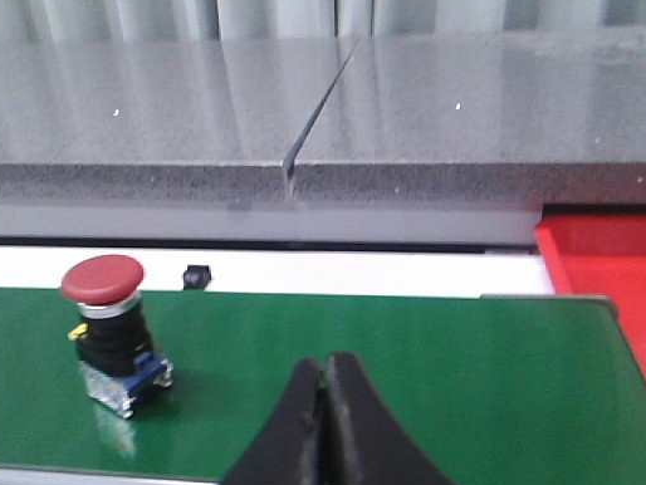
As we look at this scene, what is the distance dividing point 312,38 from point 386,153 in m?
0.58

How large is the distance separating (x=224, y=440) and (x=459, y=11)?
0.91m

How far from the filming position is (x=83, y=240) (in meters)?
0.62

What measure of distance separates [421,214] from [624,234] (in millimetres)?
171

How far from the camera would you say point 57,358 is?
357mm

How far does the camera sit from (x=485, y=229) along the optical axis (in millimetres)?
564

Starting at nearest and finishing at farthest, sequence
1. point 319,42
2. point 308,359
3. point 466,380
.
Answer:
point 308,359 < point 466,380 < point 319,42

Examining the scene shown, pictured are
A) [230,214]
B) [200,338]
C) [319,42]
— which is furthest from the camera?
[319,42]

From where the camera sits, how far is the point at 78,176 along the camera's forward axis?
574 millimetres

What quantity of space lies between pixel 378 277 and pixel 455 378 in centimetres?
22.5

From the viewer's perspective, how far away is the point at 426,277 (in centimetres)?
53.9

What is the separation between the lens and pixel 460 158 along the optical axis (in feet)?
1.72

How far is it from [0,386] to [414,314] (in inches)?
9.26

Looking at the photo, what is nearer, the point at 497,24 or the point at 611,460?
the point at 611,460

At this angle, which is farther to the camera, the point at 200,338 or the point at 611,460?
the point at 200,338

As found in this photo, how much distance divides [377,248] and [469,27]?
612 mm

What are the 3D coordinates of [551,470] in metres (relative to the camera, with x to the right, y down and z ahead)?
(0.098, 0.098, 0.270)

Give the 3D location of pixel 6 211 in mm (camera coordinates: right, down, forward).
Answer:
(-312, -30, 613)

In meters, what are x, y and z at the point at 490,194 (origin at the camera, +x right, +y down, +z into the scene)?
(0.143, -0.041, 0.527)

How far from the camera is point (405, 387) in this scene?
0.32 meters

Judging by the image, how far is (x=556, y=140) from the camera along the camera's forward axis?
0.55m

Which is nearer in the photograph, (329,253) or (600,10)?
(329,253)

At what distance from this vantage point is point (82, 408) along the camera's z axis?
1.050 feet
